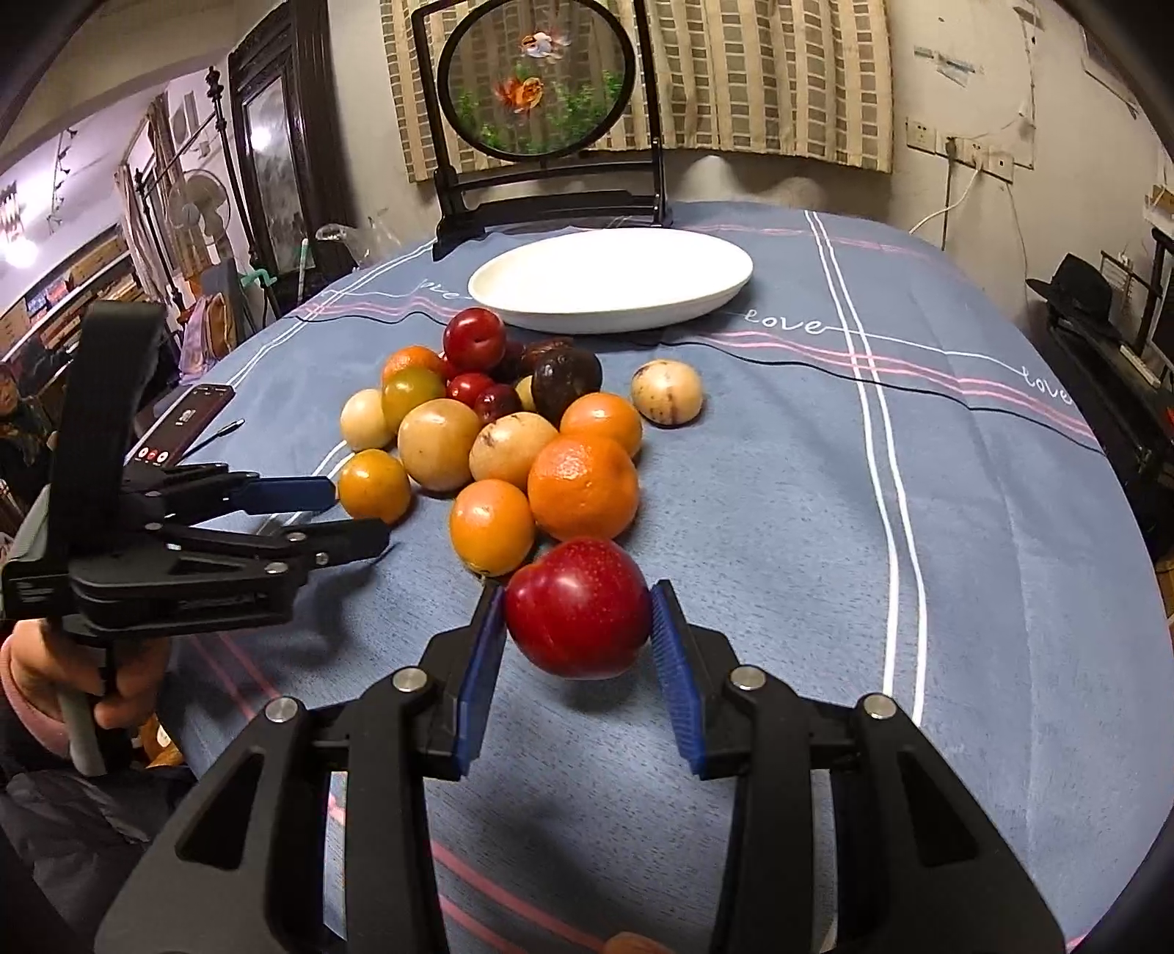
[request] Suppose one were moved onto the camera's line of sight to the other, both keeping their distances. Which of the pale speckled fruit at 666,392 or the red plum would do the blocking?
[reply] the red plum
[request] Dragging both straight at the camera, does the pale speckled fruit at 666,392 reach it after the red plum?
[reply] yes
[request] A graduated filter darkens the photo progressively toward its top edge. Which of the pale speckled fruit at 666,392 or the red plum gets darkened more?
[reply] the pale speckled fruit
